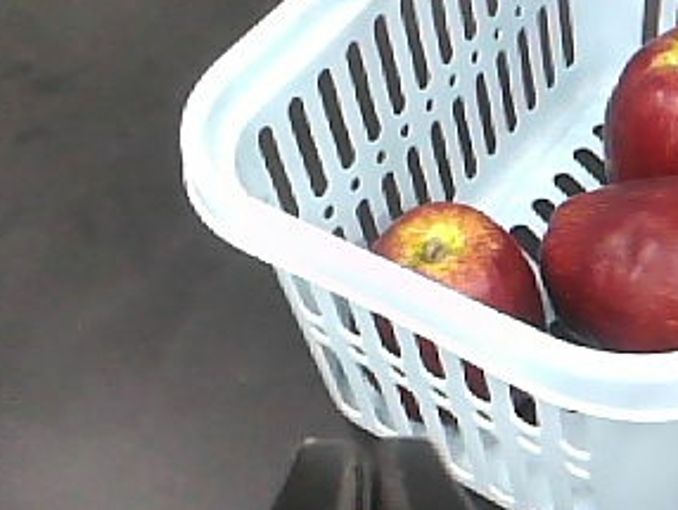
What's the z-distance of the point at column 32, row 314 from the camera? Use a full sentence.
Seen from the camera, the point at column 32, row 314 lies at a depth of 52 cm.

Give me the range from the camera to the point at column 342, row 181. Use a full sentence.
Looking through the camera, the point at column 342, row 181 is about 42 cm away.

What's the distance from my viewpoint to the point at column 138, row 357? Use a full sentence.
The image puts the point at column 138, row 357 at a depth of 49 cm.

